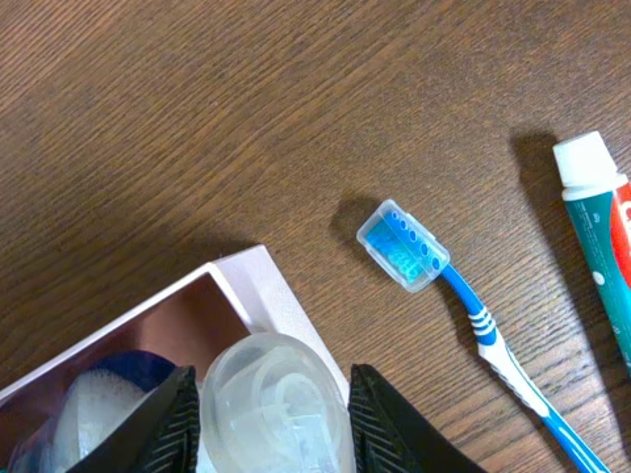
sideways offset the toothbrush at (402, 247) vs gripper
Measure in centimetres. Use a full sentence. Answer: The off-center distance of the toothbrush at (402, 247) from the gripper centerline is 5.1 centimetres right.
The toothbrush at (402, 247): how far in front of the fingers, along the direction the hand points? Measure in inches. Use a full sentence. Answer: Along where the gripper points, the separation between its tips and the toothbrush at (402, 247) is 3.4 inches.
